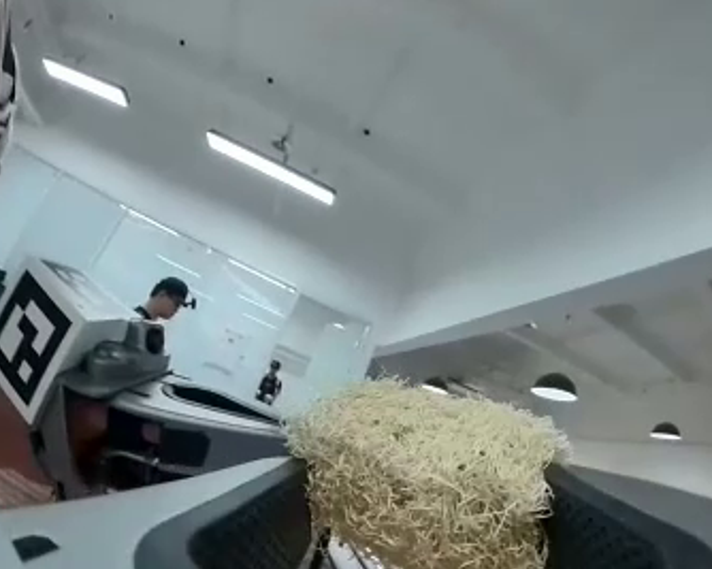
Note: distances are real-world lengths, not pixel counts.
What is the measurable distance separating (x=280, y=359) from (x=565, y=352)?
498.7 cm

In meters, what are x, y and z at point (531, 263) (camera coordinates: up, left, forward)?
(0.144, -1.034, 1.731)

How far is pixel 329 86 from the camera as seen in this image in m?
2.861

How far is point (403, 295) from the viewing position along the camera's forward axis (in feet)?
13.225

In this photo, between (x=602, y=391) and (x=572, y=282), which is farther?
(x=602, y=391)

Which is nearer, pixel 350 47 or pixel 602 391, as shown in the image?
pixel 350 47

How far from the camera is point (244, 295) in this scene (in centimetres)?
373.2

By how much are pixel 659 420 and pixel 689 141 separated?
6345 mm

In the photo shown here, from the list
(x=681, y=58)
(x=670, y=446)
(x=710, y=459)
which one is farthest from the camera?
(x=670, y=446)

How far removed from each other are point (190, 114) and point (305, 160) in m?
1.606

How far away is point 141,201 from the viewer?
3702 mm

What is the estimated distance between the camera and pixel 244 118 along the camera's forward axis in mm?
3539

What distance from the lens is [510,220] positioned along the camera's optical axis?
7.187 ft

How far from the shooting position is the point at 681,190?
0.890 m

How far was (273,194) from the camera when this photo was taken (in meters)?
4.119

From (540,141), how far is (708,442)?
19.785 feet

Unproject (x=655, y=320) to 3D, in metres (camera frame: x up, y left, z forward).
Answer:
(-0.445, -4.223, 3.353)

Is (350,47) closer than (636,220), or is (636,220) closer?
(636,220)

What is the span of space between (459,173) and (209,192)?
290.8 centimetres

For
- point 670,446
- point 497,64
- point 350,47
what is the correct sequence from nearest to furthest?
1. point 497,64
2. point 350,47
3. point 670,446

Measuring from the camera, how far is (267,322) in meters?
3.716

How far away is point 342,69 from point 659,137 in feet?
8.299

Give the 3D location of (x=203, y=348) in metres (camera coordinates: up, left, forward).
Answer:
(-0.673, 1.694, 3.482)
